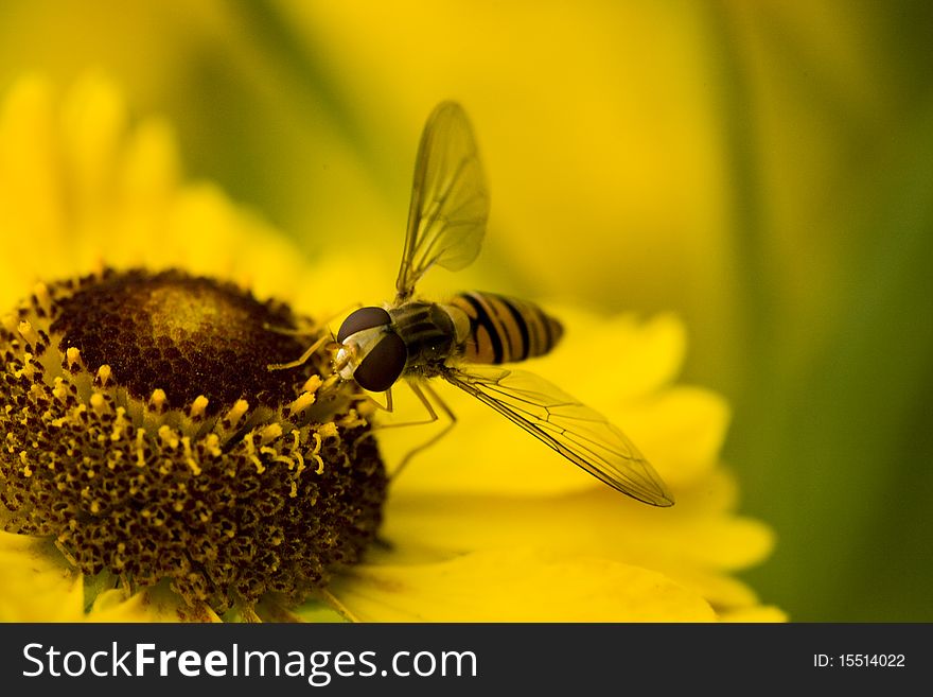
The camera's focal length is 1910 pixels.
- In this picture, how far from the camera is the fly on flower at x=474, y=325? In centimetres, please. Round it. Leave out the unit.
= 7
